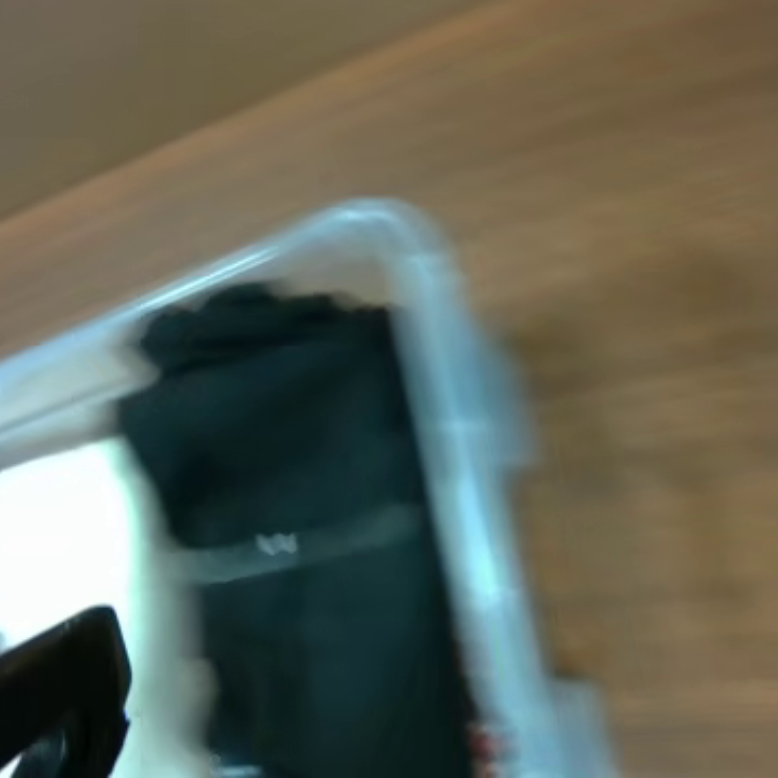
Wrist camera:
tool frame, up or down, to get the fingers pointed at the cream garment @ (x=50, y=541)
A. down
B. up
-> A
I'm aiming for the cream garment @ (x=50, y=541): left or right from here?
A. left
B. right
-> A
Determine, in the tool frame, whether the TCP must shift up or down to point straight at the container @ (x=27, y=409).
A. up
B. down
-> B
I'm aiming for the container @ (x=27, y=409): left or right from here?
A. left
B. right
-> A
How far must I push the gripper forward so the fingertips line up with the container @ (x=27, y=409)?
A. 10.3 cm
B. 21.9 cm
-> B
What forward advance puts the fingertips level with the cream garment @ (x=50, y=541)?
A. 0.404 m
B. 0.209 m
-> B
